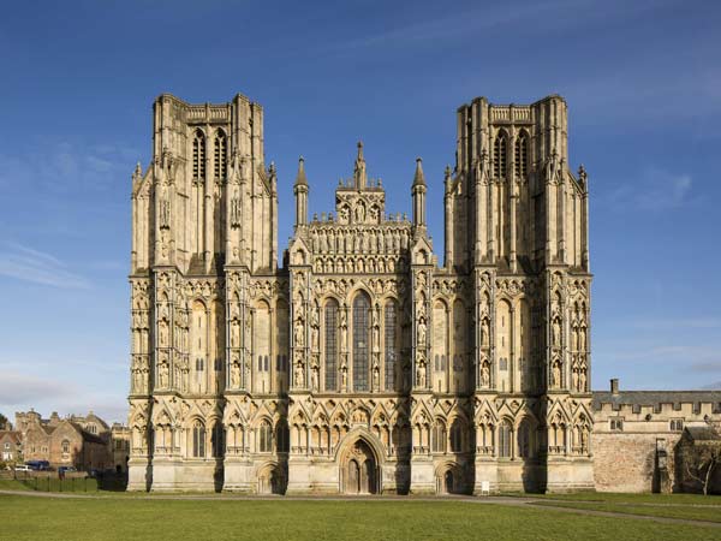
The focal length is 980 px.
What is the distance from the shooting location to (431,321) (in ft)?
249

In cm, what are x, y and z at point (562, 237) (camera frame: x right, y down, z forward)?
(1576, -257, 7600)

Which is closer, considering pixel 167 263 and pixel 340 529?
pixel 340 529

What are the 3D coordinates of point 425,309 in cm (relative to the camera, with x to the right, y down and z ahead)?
(501, 299, 7469)

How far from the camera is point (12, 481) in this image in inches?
3120

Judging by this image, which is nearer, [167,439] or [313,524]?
[313,524]

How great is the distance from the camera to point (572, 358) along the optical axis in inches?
2943

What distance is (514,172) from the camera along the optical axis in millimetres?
79500

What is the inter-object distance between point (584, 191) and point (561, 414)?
1786cm

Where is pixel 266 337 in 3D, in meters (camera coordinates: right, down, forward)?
(-7.38, 5.22, 76.38)

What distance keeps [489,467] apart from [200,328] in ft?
81.1

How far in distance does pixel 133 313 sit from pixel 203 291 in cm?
559

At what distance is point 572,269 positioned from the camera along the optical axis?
251 ft

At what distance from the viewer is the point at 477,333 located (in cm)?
7481

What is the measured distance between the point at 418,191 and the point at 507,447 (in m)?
21.1

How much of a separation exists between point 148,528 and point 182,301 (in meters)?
37.0

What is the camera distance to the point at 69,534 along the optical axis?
37781 mm

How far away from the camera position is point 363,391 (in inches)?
2968

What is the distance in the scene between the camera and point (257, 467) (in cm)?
7438

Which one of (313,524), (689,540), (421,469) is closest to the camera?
(689,540)

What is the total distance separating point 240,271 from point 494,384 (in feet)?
69.9

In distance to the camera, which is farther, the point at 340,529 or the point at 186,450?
the point at 186,450

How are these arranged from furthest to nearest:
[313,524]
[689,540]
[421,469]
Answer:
[421,469] > [313,524] > [689,540]
